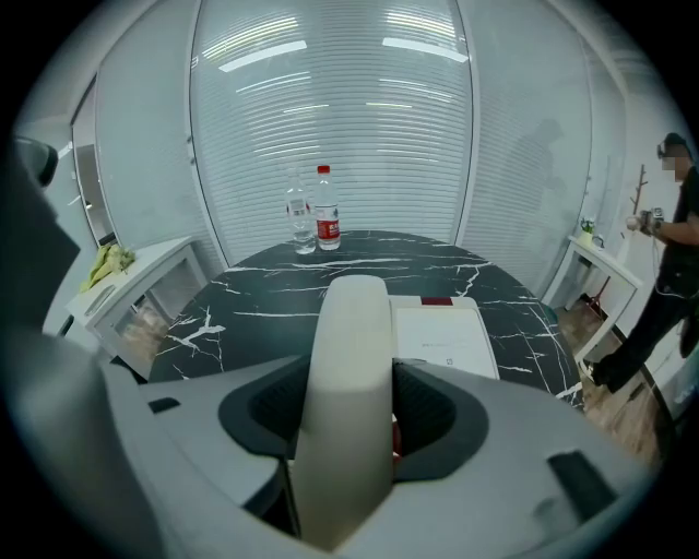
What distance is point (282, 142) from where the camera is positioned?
18.05 inches

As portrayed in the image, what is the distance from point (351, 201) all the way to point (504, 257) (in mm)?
840

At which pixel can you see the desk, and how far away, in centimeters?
(263,288), 32.2 centimeters

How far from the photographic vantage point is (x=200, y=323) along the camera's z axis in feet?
0.771

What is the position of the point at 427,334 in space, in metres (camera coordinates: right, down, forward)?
(0.076, 0.058, 0.150)

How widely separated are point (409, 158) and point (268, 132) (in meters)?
0.509

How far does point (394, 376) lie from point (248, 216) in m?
0.754

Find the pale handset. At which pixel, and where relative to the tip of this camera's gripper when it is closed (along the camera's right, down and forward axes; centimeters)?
(352,348), offset (0.8, -0.6, -0.5)

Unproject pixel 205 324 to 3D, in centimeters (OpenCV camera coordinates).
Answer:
(-26.0, 8.7, 23.3)

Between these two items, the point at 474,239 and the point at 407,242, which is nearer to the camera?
the point at 407,242

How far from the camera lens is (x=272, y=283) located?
0.337 meters

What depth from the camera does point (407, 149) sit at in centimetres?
47.3

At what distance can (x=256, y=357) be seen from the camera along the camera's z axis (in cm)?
19.2

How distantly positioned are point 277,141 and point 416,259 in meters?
0.609

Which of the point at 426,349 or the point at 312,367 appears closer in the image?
the point at 312,367

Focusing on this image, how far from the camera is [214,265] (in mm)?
712

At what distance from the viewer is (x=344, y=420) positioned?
76 mm

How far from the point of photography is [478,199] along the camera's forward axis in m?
0.537

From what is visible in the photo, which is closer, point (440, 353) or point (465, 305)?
point (440, 353)
